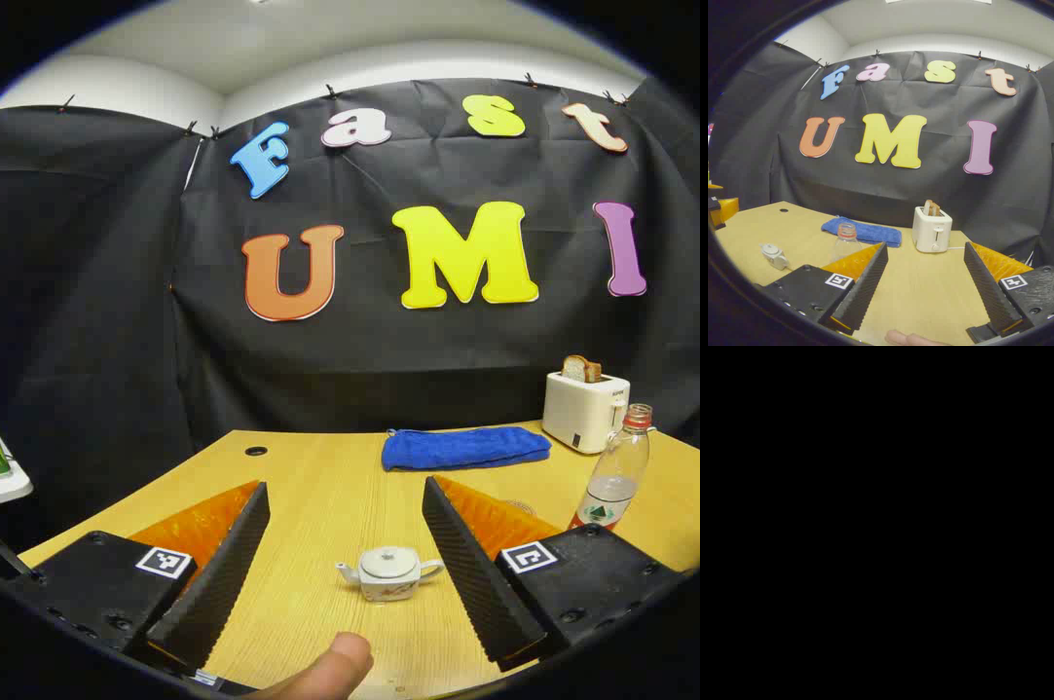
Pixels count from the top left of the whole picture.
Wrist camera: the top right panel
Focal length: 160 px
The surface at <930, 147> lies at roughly 0.707 m from the camera.
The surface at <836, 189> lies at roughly 0.869 m from the camera.
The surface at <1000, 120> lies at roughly 0.553 m from the camera.
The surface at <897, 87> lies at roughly 0.822 m from the camera.
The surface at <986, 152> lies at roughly 0.584 m from the camera.
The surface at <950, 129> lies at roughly 0.674 m from the camera.
